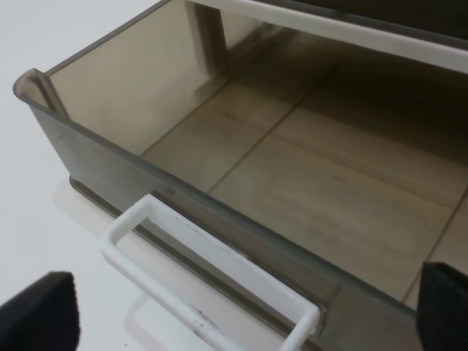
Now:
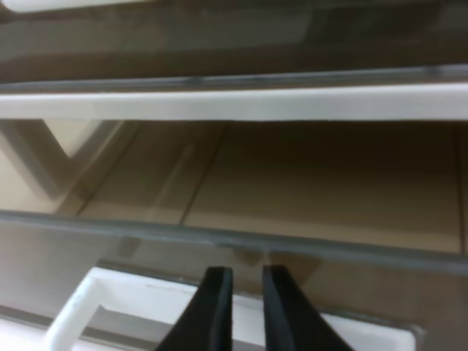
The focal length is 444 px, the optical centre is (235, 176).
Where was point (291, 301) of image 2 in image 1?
on the gripper
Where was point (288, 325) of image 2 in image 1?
on the gripper
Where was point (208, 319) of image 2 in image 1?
on the gripper
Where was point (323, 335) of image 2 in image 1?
on the gripper
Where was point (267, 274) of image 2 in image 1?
on the gripper
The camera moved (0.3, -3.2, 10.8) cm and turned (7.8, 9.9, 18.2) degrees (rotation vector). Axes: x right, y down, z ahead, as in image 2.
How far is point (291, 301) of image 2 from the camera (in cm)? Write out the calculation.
Match in image 1: it moves with the camera, so can't triangulate
Estimated depth ≈ 9.5 cm
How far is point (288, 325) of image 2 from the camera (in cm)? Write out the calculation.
Match in image 1: it moves with the camera, so can't triangulate
Estimated depth ≈ 8.7 cm
